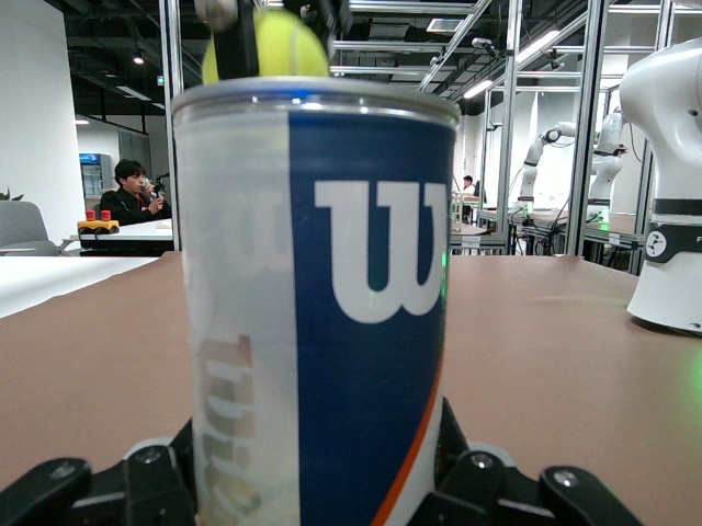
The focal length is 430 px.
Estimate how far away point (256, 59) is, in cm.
14.9
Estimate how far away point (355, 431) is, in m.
0.096
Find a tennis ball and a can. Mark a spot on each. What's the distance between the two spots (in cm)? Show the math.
Tennis ball: pixel (289, 48), depth ≈ 15.4 cm
Can: pixel (315, 186), depth ≈ 8.4 cm
Difference in the image plane ≈ 6.6 cm
Depth difference = 15.4 - 8.4 = 7.0 cm
Distance = √(difference in the image plane² + depth difference²) = √(6.6² + 7.0²) = 9.6 cm
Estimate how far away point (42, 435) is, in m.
0.333
